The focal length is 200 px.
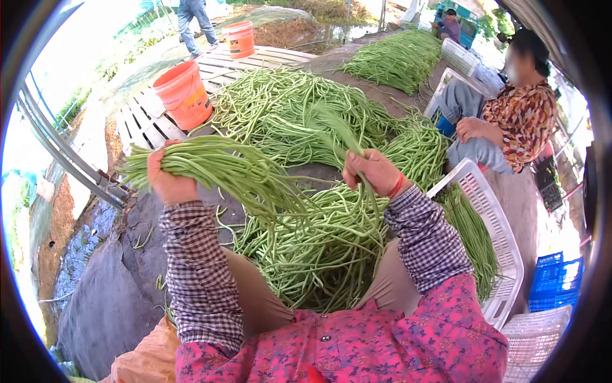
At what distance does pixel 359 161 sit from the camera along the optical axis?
310 mm

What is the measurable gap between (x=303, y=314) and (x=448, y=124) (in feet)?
3.943

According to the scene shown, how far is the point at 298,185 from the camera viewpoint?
2.630ft

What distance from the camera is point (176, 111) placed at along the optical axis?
923mm

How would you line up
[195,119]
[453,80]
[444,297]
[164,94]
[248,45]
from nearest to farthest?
[444,297], [453,80], [164,94], [195,119], [248,45]

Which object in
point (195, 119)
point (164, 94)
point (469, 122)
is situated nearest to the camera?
point (469, 122)

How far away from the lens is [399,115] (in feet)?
3.603

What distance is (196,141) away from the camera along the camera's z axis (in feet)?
0.934

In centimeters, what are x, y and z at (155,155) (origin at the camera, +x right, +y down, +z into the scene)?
(-21.2, -5.0, 22.6)

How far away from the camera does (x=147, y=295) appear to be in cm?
57.0

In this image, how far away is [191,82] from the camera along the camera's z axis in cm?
83.4

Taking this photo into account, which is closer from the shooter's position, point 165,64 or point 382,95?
point 382,95

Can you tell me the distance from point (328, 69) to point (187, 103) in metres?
1.061

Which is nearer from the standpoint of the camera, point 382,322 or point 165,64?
point 382,322

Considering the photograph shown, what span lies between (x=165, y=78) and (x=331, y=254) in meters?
1.352

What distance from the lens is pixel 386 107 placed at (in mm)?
1092

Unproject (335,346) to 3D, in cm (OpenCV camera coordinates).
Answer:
(4.5, 19.9, 18.9)

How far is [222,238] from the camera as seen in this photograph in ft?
2.297

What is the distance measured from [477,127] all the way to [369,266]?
0.606 metres

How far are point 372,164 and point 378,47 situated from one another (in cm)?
163.3

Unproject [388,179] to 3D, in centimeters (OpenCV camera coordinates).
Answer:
(14.6, -1.7, 30.3)

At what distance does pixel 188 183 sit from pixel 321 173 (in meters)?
0.630
